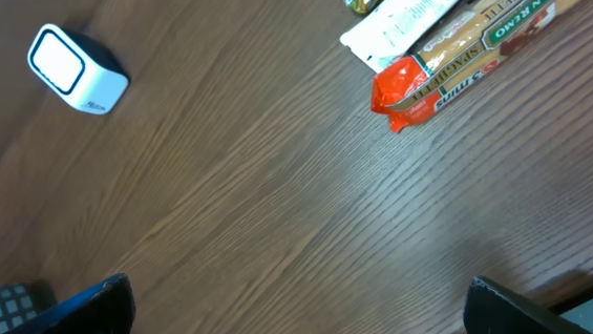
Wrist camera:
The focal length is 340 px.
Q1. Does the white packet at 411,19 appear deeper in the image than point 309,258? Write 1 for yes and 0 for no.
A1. 0

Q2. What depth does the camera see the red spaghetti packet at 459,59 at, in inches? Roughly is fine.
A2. Approximately 12 in.

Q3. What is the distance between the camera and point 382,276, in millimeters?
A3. Approximately 399 mm.

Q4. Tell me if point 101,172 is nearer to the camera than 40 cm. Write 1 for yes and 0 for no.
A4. 0

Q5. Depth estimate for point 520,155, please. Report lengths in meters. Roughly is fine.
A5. Approximately 0.34 m.

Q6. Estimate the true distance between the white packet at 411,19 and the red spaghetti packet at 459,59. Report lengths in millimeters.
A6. Approximately 73 mm.

